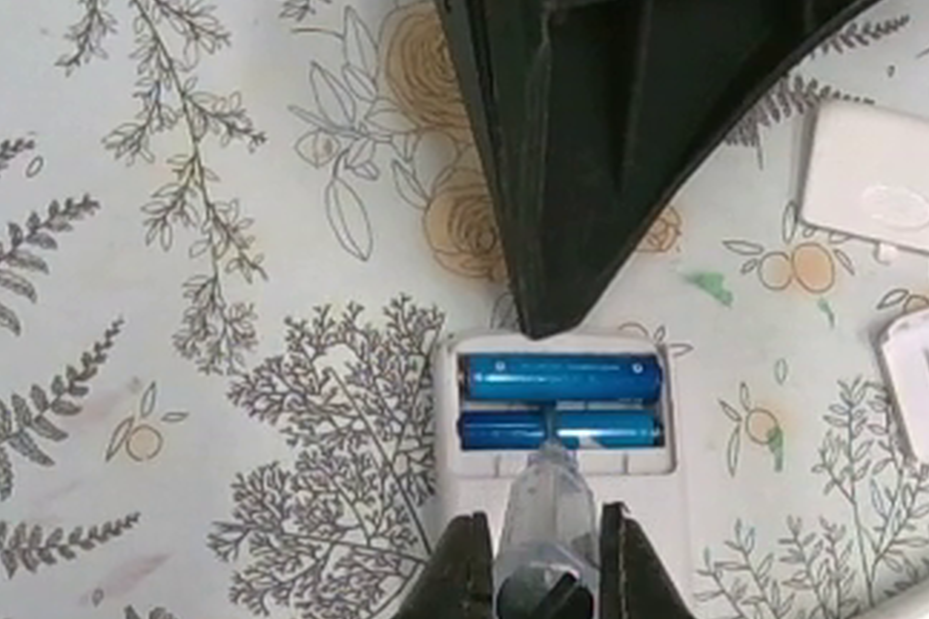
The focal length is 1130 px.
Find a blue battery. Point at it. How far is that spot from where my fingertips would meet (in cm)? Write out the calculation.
Where the fingertips would meet: pixel (552, 544), depth ≈ 14.9 cm
Blue battery: pixel (540, 379), depth ≈ 25.2 cm
Forward = object depth - fingertip depth = 25.2 - 14.9 = 10.3 cm
Right of the fingertips ≈ -0.4 cm
Down from the fingertips ≈ -2.4 cm
Total distance = √(forward² + right² + down²) = √(10.3² + (-0.4)² + (-2.4)²) = 10.6 cm
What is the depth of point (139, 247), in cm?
25.1
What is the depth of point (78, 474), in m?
0.239
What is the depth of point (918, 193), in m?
0.283
